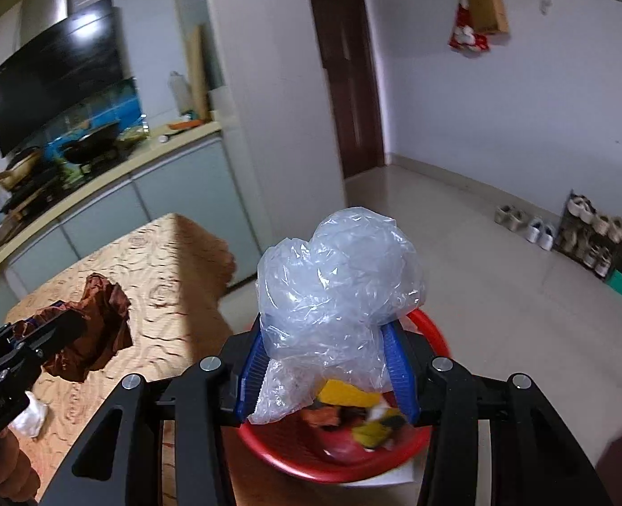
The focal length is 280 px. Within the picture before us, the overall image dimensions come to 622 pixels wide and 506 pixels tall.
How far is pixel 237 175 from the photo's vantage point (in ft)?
3.331

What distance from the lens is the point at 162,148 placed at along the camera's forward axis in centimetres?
85.2

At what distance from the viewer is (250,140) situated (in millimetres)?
757

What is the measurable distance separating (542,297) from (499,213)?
0.612 metres

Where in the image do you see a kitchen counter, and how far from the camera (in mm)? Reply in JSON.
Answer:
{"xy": [105, 174], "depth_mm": 770}

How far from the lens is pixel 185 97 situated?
3.773 ft

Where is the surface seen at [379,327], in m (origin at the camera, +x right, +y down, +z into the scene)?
(0.025, 0.028, 0.097)

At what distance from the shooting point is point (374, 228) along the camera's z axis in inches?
4.00

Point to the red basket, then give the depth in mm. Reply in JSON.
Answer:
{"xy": [428, 323], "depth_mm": 242}

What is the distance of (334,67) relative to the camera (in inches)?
63.31

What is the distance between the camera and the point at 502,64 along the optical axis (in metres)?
0.972

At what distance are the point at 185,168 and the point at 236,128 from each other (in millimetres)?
303

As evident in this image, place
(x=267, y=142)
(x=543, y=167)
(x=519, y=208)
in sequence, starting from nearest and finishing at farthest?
(x=267, y=142) → (x=543, y=167) → (x=519, y=208)

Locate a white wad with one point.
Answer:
(31, 417)

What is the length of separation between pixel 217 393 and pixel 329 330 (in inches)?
1.78

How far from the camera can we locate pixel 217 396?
0.067 meters

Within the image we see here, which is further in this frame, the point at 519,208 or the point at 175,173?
the point at 519,208

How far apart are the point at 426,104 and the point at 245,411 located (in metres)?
2.053

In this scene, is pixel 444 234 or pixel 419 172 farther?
pixel 419 172

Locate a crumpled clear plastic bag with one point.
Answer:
(343,273)

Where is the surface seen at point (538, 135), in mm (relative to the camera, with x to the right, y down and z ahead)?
(1239, -637, 1021)
